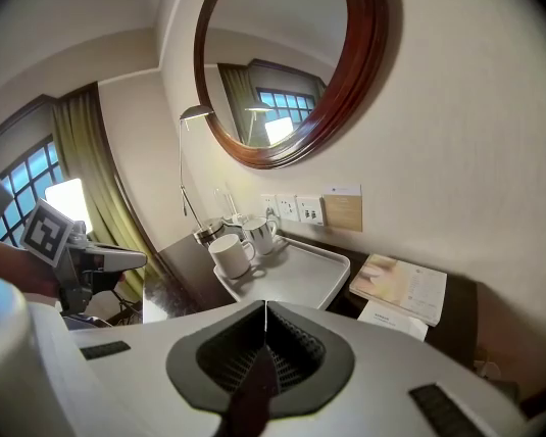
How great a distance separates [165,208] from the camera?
1184mm

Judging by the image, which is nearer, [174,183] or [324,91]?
[324,91]

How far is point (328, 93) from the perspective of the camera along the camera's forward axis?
0.25 metres

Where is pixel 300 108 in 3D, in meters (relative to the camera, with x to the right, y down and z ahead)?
(0.066, -0.259, 0.316)

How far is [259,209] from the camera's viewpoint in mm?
676

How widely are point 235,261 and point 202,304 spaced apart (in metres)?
0.15

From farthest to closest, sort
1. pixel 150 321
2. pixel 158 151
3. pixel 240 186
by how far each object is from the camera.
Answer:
pixel 158 151
pixel 240 186
pixel 150 321

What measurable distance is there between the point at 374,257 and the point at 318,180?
0.767 feet

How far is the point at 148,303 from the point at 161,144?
4.225 feet

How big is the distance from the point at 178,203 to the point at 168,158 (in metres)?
0.41

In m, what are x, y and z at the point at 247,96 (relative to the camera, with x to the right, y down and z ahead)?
(-0.079, -0.392, 0.415)

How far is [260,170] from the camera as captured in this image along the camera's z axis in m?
0.55

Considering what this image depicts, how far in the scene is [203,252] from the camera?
59.3cm

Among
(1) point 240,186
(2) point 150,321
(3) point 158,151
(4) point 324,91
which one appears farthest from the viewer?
(3) point 158,151

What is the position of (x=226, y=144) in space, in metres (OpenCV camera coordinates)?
(-0.198, -0.317, 0.602)

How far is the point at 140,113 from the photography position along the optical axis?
900 millimetres

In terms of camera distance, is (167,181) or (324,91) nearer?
(324,91)

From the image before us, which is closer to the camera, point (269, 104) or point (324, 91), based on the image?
point (324, 91)

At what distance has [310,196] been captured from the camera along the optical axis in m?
0.43

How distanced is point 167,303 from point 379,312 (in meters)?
0.53

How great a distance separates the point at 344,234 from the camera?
398mm

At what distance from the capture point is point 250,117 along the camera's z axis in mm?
451

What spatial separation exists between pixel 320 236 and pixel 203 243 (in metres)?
0.52
